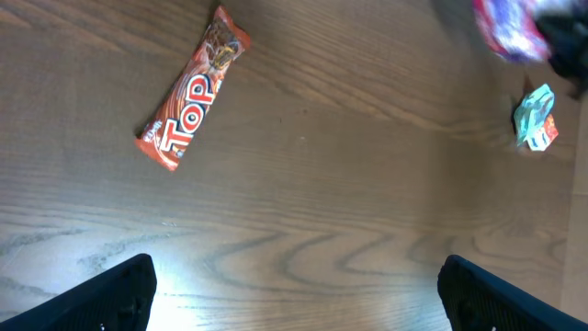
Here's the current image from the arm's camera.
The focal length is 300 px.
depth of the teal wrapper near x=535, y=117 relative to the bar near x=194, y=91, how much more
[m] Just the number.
0.298
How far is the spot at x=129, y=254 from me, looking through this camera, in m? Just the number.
0.311
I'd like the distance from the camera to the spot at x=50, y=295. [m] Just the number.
0.283
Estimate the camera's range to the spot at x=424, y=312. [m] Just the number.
0.522
